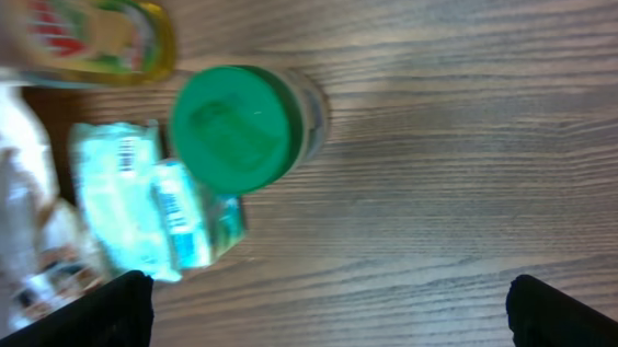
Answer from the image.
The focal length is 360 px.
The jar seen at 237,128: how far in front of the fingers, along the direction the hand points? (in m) about 0.096 m
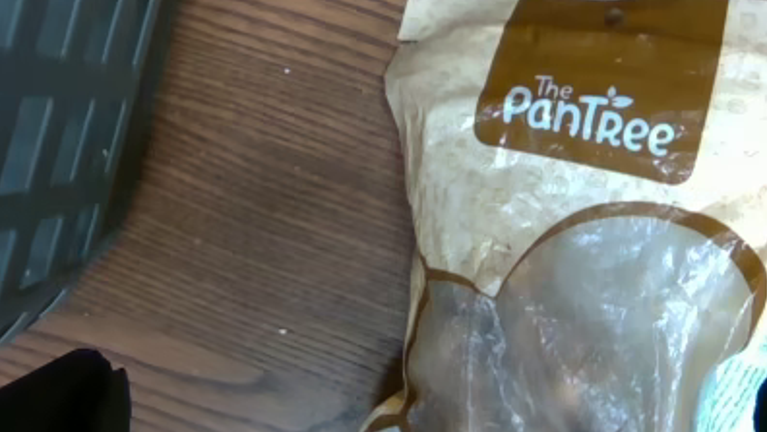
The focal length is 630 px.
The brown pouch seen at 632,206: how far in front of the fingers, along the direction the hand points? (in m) about 0.098 m
